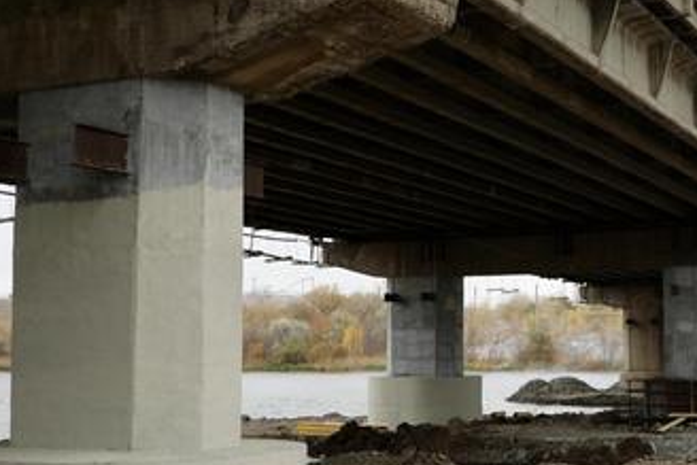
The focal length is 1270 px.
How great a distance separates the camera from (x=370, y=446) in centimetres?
3069

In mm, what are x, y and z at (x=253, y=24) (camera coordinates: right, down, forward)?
(-912, -2017, 12348)

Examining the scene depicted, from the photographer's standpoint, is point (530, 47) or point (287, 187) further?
point (287, 187)

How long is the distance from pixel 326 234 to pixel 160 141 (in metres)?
29.5

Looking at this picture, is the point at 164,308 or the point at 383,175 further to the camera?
the point at 383,175

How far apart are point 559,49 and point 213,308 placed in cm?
748

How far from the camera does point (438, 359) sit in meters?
42.2

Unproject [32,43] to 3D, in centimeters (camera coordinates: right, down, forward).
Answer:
(-327, -197, 1345)

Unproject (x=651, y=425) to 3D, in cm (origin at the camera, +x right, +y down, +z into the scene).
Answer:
(854, 546, 3558)

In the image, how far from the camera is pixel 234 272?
42.4 feet

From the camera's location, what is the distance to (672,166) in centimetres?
2761

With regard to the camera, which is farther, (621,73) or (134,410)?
(621,73)

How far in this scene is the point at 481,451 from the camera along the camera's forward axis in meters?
30.1

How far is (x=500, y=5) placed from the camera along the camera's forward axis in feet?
50.9

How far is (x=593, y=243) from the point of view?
39.0m

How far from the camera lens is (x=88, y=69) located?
13.1 meters

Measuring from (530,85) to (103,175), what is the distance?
8806 millimetres

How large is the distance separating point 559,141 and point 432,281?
1726 centimetres

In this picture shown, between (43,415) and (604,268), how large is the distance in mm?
28244

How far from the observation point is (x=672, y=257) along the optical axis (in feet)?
123

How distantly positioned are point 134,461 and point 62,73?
4.11m

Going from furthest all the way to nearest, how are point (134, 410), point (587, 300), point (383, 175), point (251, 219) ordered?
point (587, 300) > point (251, 219) > point (383, 175) > point (134, 410)

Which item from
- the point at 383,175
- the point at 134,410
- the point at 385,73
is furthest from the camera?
the point at 383,175
